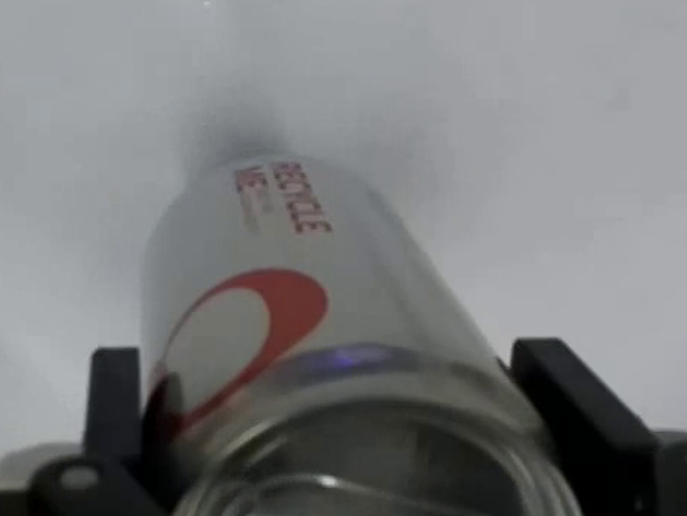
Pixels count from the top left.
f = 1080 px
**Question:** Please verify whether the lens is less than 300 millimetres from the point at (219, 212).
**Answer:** yes

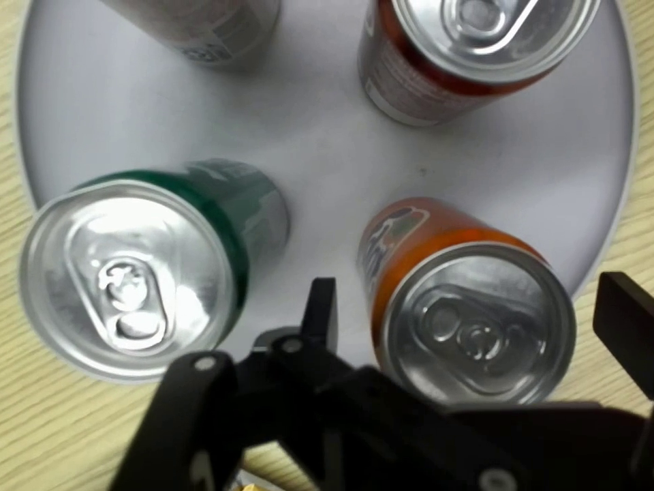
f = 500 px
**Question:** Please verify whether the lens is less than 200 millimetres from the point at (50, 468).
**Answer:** no

